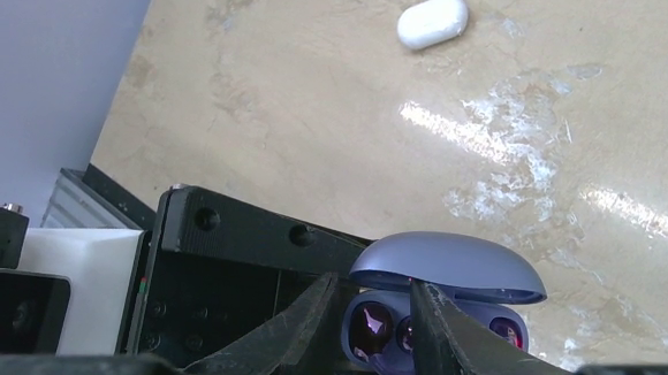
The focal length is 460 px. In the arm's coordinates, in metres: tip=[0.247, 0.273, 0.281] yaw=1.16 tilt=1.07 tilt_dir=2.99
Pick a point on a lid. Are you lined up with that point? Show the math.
Lid: at (475, 269)
Where the gripper would land, going straight down: (373, 282)
Offset right in the image ~ 0.034 m
Offset up in the image ~ 0.003 m
Image right, in the arm's axes = (cos(yaw), sin(yaw)) = (cos(1.16), sin(1.16)) = (0.399, 0.917)
Image up, in the arm's axes = (-sin(yaw), cos(yaw)) = (-0.917, 0.399)
Move = offset right * image right + offset up * image up = 0.034 * (0.399, 0.917) + 0.003 * (-0.917, 0.399) = (0.011, 0.032) m
New position = tip + move = (0.247, 0.273) + (0.011, 0.032) = (0.258, 0.305) m
Length of the move = sqrt(0.011**2 + 0.032**2) = 0.034 m
Lined up (within 0.02 m)? 0.034 >= 0.02, so no
